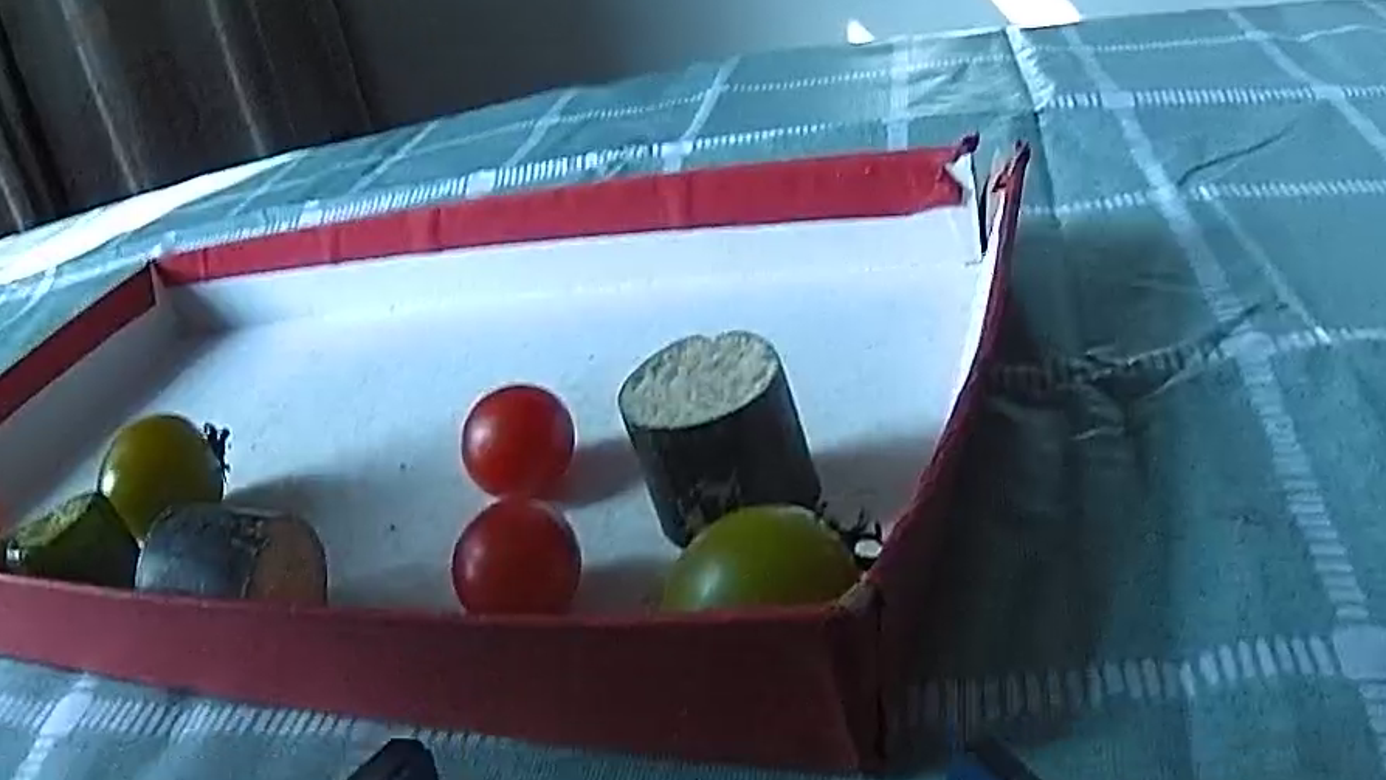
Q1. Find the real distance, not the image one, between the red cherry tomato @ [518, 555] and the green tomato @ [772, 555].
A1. 5.7 centimetres

